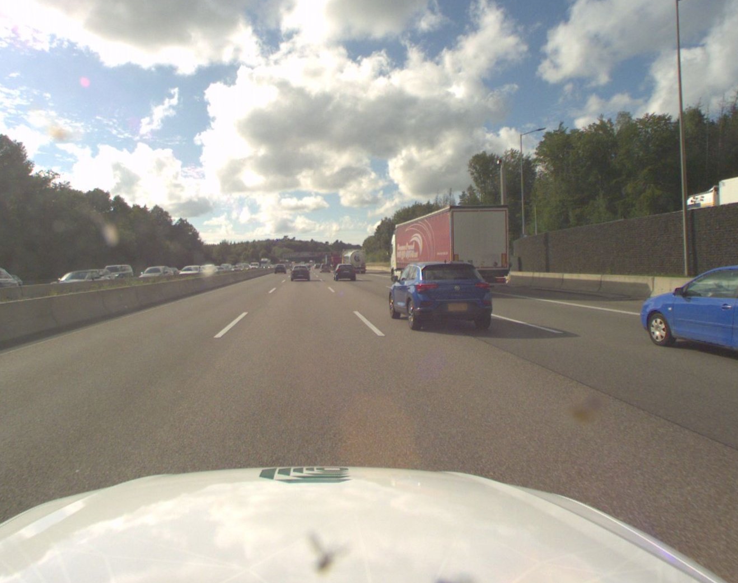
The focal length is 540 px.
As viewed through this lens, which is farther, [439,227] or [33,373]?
[439,227]

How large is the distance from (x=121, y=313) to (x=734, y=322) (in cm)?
1551

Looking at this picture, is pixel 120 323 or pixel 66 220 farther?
pixel 66 220

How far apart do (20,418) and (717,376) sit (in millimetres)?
8247

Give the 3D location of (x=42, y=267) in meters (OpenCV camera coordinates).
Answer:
(-43.52, -2.96, 66.71)

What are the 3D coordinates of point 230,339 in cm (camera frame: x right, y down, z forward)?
(-287, 97, 1085)

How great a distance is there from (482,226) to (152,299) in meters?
14.0

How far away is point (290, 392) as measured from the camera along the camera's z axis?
6.50m

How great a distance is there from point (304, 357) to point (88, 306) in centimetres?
933

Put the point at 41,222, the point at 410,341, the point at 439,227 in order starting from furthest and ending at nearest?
1. the point at 41,222
2. the point at 439,227
3. the point at 410,341

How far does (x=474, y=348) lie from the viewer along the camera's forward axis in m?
9.90

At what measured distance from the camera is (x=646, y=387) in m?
6.92

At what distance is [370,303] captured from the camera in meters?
20.4

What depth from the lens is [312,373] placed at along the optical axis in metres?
7.58

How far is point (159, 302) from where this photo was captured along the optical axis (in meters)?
21.8

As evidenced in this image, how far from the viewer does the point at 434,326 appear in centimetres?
1121

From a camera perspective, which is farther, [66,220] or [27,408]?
[66,220]

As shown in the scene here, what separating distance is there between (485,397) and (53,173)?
84264 mm

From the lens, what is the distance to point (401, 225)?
3606 cm

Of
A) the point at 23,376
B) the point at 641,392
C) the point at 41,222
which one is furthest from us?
the point at 41,222

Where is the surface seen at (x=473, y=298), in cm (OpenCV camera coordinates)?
(192, 10, 1093)

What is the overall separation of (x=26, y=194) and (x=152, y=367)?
216 ft

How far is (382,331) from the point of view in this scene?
40.3ft
